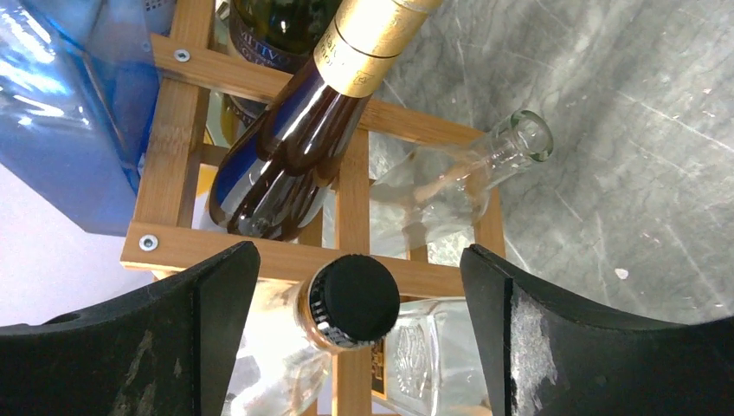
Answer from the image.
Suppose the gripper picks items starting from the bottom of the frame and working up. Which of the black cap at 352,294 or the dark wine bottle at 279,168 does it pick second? the dark wine bottle
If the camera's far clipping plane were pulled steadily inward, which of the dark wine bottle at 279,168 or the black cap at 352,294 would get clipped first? the dark wine bottle
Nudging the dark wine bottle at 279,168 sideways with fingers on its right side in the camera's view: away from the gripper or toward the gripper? away from the gripper
